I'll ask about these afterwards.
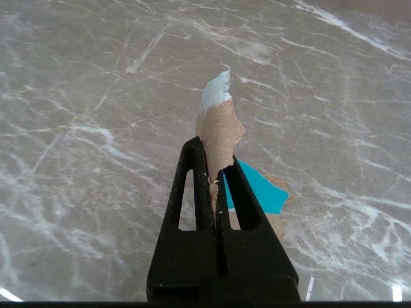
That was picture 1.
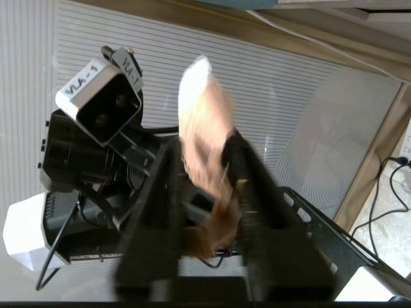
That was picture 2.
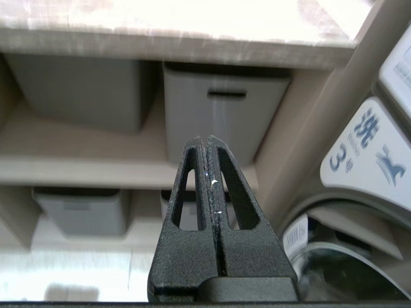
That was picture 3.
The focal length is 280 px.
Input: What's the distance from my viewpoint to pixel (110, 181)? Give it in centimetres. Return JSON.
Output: {"answer_cm": 70.4}
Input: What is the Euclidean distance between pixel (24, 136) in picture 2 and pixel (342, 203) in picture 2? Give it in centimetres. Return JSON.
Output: {"answer_cm": 120.9}
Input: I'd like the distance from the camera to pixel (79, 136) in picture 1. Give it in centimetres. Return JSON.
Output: {"answer_cm": 19.6}
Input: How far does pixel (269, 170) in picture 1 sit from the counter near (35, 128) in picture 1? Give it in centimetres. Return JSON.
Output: {"answer_cm": 17.4}
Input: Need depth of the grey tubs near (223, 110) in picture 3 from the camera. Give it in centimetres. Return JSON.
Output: {"answer_cm": 59.8}
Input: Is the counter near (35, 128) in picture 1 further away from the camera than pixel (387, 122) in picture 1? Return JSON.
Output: {"answer": false}
